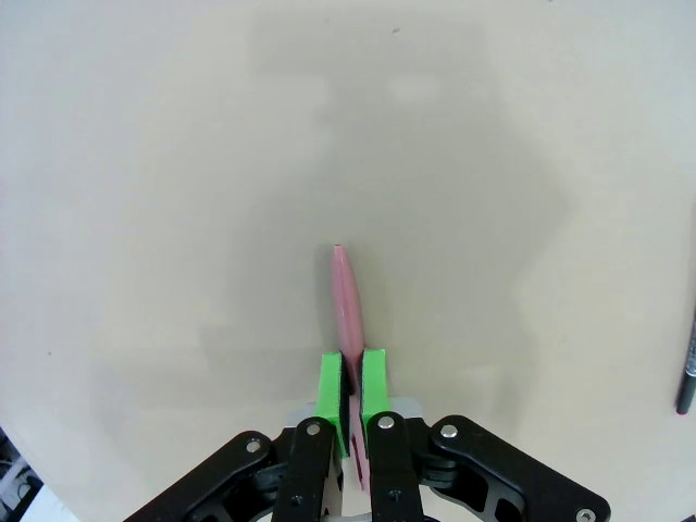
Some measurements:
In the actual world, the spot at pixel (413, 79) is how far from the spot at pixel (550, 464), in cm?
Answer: Roughly 21.2 centimeters.
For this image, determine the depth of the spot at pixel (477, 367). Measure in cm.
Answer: Roughly 16.3 centimeters from the viewpoint.
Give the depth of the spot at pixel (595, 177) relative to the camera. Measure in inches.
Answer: Roughly 5.1 inches.
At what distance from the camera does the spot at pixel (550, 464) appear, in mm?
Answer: 189 millimeters from the camera.
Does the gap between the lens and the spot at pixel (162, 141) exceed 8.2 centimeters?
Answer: Yes
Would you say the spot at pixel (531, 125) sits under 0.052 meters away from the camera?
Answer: No
